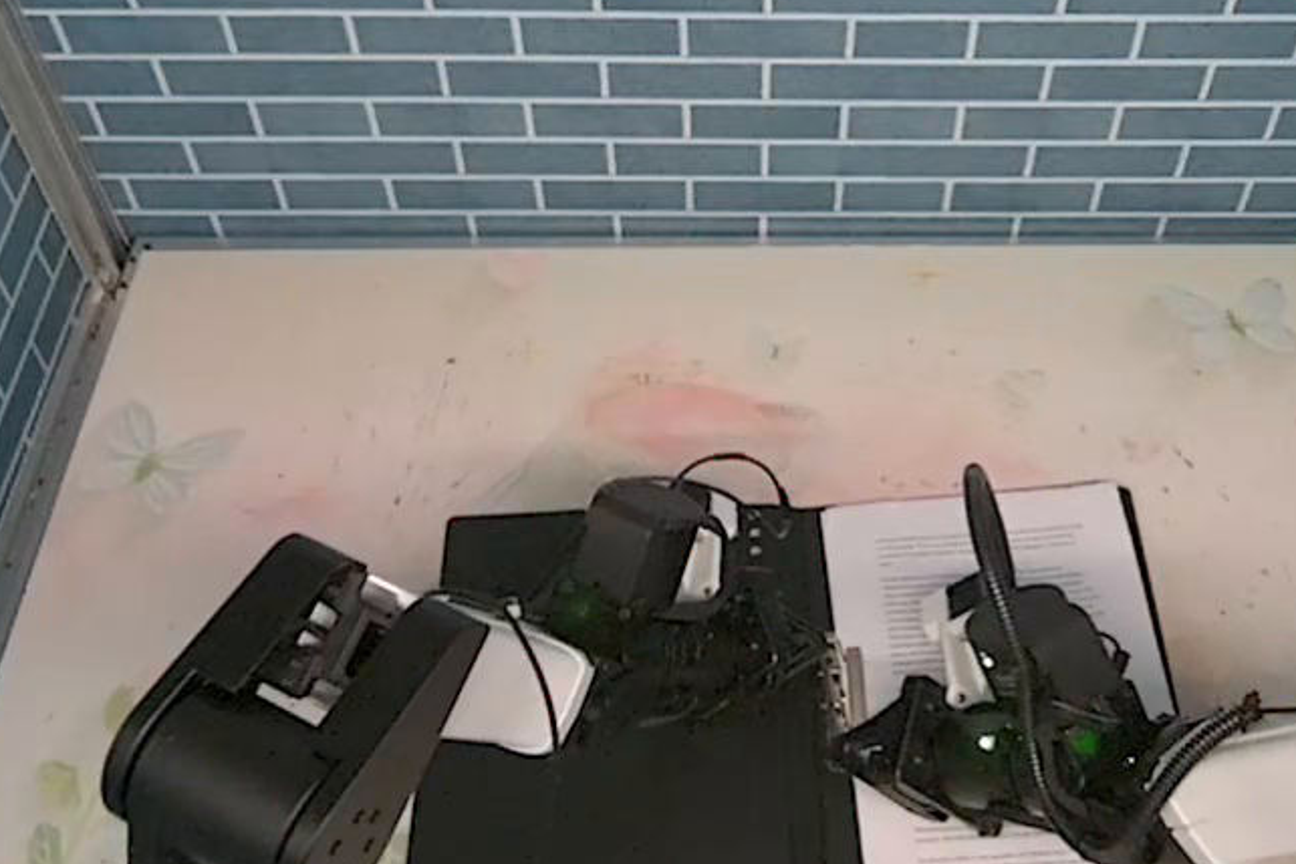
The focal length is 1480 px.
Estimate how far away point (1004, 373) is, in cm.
116.5
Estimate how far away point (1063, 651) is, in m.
0.774
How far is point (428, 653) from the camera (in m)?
0.559
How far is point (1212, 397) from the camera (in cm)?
115.7
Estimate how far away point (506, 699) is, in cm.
68.9
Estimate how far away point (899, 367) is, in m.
1.171
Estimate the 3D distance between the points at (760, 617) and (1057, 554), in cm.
25.0
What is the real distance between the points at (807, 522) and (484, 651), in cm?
50.0
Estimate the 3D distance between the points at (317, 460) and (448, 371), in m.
0.123
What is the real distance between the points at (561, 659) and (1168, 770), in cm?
29.6
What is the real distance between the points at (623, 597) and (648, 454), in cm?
30.3
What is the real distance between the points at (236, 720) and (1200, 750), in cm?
41.6
